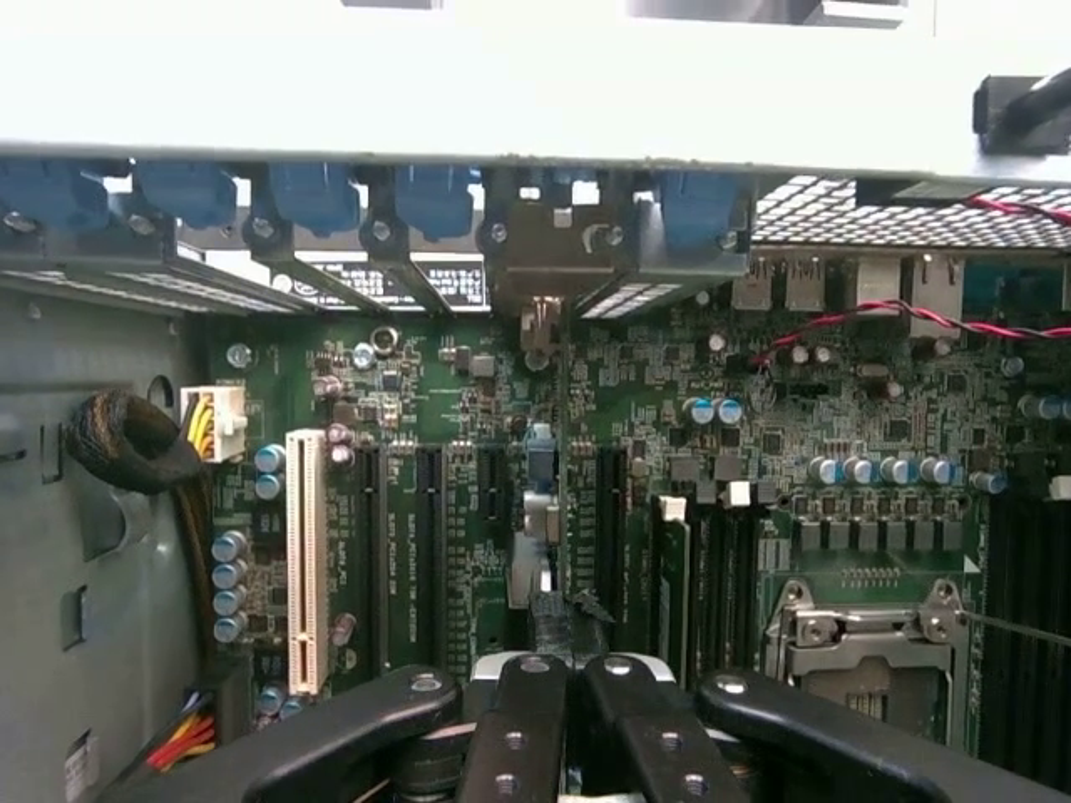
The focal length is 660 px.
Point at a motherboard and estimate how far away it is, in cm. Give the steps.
Pixel: (738, 484)
Edge pixels: (216, 480), (985, 508)
Apparent size = sqrt((985 - 216)^2 + (508 - 480)^2) = 770 px
True size ≈ 27.2 cm
Distance = focal length * true size / apparent size = 660 * 27.2 / 770 = 23.3 cm
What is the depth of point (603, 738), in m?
0.095
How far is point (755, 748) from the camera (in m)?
0.095
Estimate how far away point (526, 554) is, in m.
0.177
